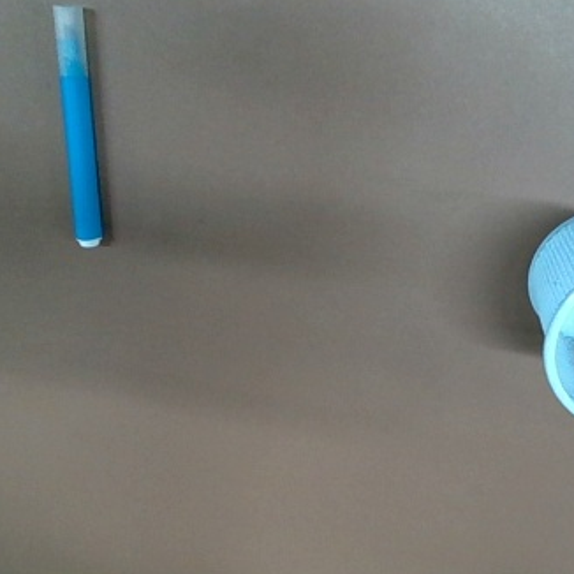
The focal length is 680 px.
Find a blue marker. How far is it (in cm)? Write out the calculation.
Location: (67, 16)
Opposite edges: (68, 6), (90, 246)
Size in the image = √((90 - 68)² + (246 - 6)²) = 241 px
True size ≈ 13.0 cm
Distance from the camera = focal length × true size / size in the image = 680 × 13.0 / 241 = 36.7 cm
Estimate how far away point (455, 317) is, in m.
0.412
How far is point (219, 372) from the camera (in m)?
0.454
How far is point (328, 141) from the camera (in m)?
0.374
